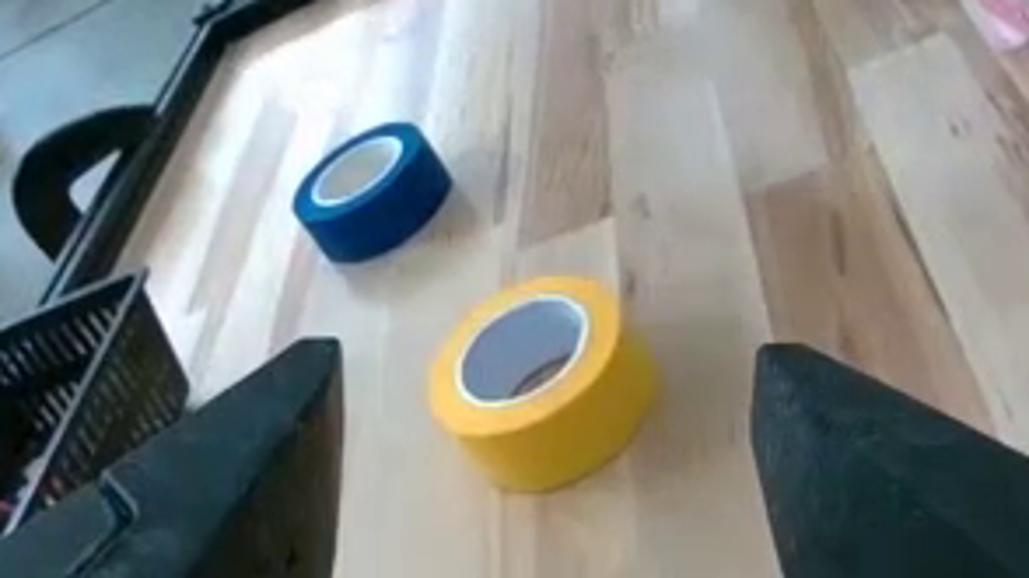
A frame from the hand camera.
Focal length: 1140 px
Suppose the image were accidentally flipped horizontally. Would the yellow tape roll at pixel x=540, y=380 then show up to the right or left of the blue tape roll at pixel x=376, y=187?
Left
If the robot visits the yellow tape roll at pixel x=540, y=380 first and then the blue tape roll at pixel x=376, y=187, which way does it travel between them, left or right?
Left
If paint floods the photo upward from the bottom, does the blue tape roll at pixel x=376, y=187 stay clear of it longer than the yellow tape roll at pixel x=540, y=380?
Yes
